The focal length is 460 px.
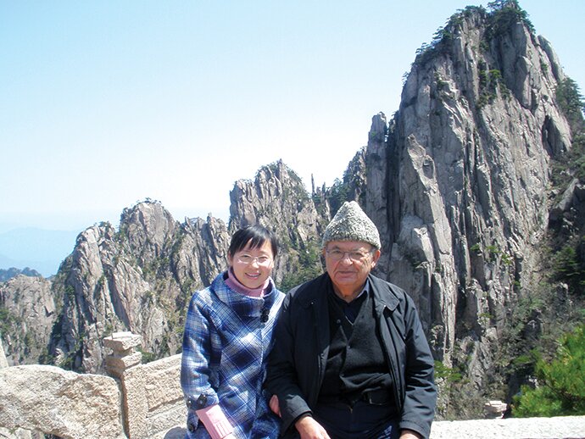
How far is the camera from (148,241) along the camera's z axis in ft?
202

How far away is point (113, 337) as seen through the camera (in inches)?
191

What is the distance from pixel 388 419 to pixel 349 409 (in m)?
0.27

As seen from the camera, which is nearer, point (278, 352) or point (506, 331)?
point (278, 352)

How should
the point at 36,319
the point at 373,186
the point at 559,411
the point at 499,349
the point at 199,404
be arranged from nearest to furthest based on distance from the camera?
the point at 199,404 → the point at 559,411 → the point at 499,349 → the point at 373,186 → the point at 36,319

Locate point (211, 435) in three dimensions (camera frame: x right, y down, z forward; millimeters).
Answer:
(-511, 1361, 2924)

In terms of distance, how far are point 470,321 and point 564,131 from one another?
63.3 ft

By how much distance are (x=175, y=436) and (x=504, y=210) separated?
3614 centimetres

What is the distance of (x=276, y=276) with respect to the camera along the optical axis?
60844 mm

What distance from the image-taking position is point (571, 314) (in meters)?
24.9

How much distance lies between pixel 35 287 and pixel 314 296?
63639 mm

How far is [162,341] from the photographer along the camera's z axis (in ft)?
169

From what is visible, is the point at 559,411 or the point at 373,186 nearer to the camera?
the point at 559,411

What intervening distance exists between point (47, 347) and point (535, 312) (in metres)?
50.9

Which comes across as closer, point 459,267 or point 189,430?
point 189,430

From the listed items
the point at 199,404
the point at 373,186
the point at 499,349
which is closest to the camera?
the point at 199,404

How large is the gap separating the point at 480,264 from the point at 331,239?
34502 mm

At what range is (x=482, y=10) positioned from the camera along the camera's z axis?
132 feet

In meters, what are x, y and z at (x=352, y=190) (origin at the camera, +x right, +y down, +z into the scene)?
(6.82, -3.34, 52.91)

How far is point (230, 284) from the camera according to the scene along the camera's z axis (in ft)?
10.7

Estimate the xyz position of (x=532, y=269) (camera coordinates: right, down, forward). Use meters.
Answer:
(18.49, 3.88, 35.66)

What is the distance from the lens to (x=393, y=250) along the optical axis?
35.3 m

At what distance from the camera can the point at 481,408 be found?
20.8 metres
